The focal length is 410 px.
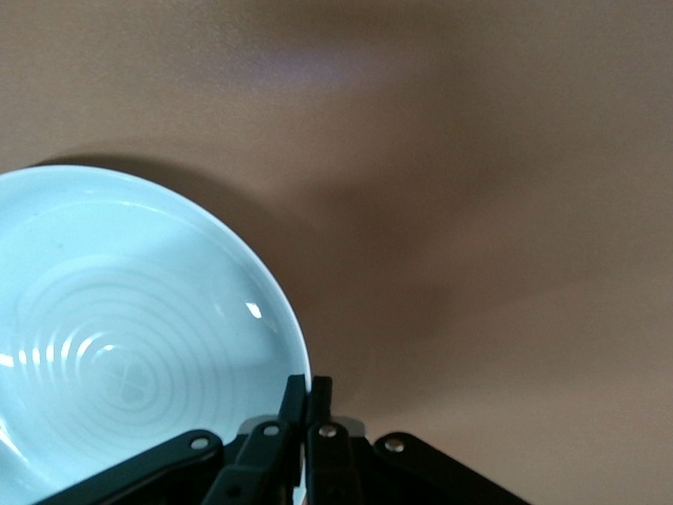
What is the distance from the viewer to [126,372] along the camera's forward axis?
18.4 cm

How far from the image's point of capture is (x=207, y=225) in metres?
0.16

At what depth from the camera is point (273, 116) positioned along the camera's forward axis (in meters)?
0.14

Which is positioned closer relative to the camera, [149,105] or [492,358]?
[149,105]

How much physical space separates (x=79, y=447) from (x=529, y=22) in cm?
25.7

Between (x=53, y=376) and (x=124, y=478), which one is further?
(x=53, y=376)

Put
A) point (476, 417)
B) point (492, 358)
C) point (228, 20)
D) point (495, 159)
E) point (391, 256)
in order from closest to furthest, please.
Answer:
point (228, 20) < point (495, 159) < point (391, 256) < point (492, 358) < point (476, 417)

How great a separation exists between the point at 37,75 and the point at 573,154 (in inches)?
7.48

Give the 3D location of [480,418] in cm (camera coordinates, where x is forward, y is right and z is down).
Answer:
(22.2, 7.7, 9.0)

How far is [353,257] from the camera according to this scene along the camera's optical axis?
0.17 metres

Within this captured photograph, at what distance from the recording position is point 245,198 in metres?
0.16

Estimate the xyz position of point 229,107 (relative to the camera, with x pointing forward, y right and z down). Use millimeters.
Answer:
(142, -38, -51)

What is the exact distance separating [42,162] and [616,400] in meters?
0.29

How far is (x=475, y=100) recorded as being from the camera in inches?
5.42

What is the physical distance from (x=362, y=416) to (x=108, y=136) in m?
0.18

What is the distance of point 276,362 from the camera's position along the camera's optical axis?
0.18m

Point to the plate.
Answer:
[126, 337]

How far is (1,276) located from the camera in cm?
16.8
